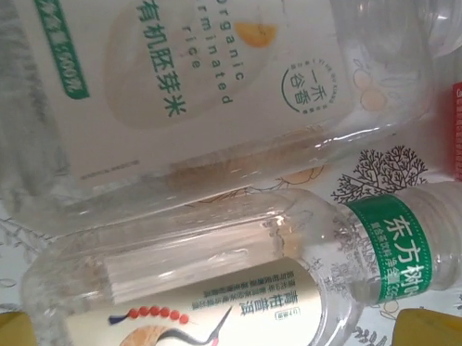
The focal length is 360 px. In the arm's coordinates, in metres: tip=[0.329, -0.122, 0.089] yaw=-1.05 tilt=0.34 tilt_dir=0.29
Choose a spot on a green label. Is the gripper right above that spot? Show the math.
Green label: pixel (393, 229)
Where the gripper would land: (209, 304)
Gap right in the picture ≈ 0.064 m
Gap up in the picture ≈ 0.017 m
Picture right, in the arm's axes = (cos(yaw), sin(yaw)) = (cos(-1.05), sin(-1.05)) = (0.498, -0.867)
Picture up, in the arm's axes = (-sin(yaw), cos(yaw)) = (0.867, 0.498)
Move = gap right × picture right + gap up × picture up = 0.064 × (0.498, -0.867) + 0.017 × (0.867, 0.498) = (0.047, -0.047) m
Target = tip + move = (0.329, -0.122) + (0.047, -0.047) = (0.376, -0.169) m
Distance to move = √(0.047² + (-0.047)²) = 0.066 m
Lined up (within 0.02 m)? 0.066 ≥ 0.02, so no
